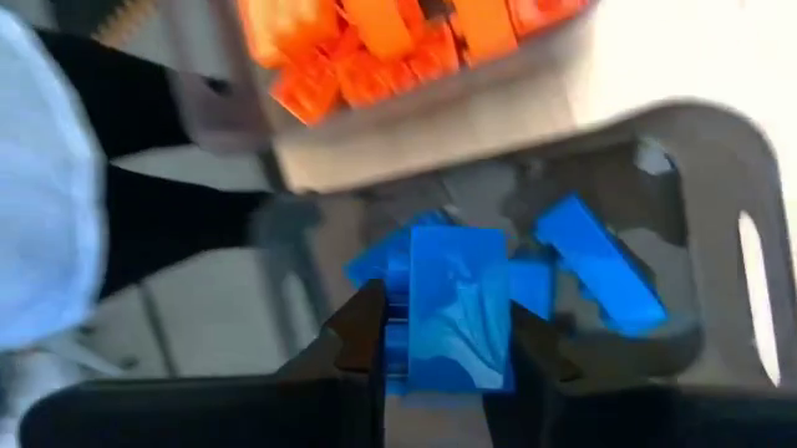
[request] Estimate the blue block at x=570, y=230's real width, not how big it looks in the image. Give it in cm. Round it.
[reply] 2cm
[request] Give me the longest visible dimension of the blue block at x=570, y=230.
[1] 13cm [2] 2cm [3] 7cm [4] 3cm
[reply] 3
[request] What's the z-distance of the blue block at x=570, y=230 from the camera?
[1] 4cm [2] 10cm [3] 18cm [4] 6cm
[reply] 3
